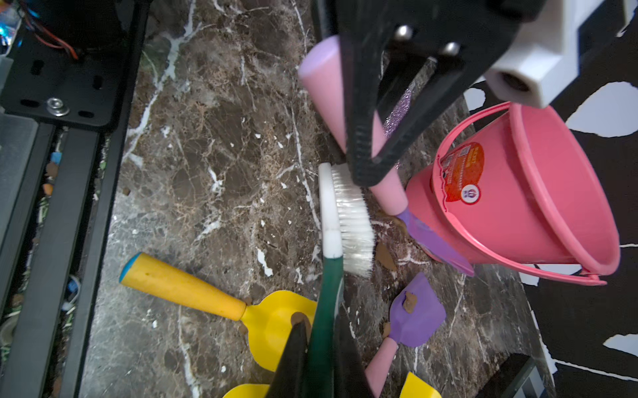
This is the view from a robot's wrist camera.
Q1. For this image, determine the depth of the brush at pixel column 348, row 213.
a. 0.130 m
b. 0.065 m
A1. a

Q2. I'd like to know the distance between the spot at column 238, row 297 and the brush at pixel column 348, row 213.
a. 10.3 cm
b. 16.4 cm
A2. b

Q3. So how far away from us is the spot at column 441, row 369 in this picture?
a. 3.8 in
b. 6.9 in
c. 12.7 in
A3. c

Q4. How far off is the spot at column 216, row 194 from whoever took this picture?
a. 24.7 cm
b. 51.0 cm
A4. a

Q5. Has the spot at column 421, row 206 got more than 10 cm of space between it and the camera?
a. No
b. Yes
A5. b

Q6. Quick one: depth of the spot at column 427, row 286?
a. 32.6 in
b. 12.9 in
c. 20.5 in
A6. b

